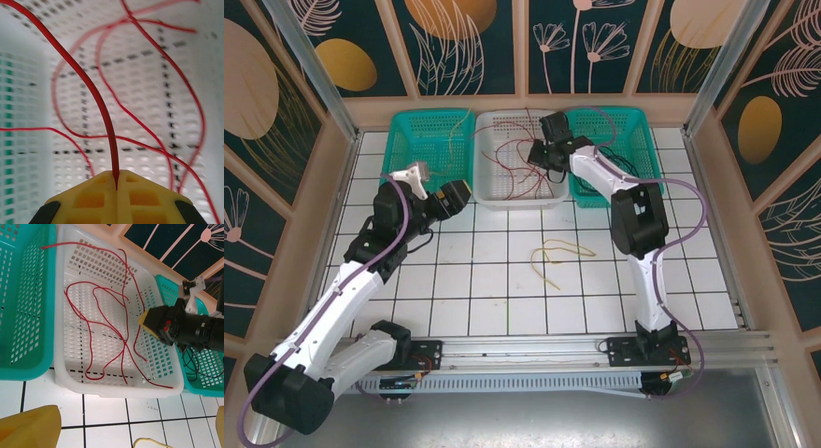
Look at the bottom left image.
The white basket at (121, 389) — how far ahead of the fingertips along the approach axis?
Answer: 0.160m
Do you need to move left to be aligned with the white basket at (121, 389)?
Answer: Yep
